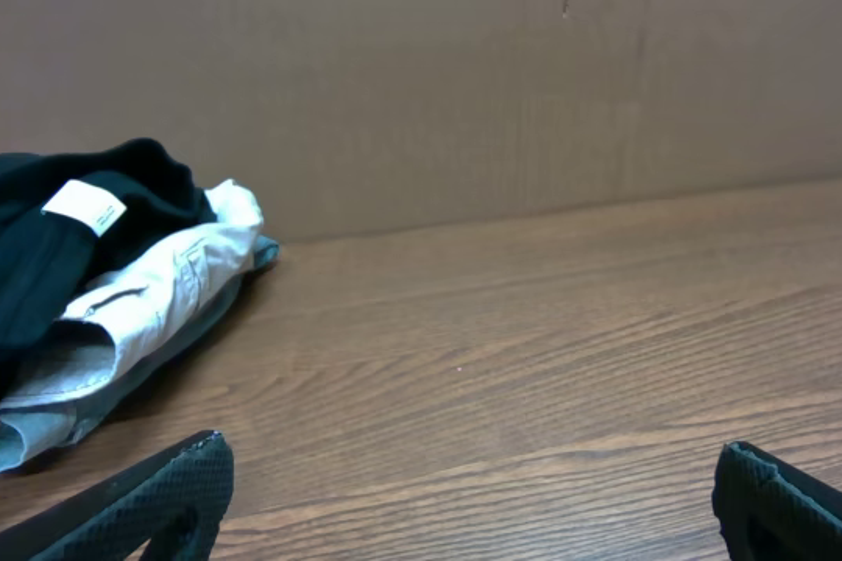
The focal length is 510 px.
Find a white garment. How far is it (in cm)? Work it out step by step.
Location: (141, 301)
Endpoints: (103, 275), (159, 346)
Apparent span = sqrt((159 - 103)**2 + (346 - 275)**2) = 90 px
Physical span ~ 5.6 cm
Distance = focal length * physical span / apparent span = 510 * 5.6 / 90 = 31.7 cm
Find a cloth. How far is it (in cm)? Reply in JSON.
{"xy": [41, 250], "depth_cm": 27.8}
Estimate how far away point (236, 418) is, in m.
0.35
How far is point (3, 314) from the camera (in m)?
0.26
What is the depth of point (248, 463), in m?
0.32
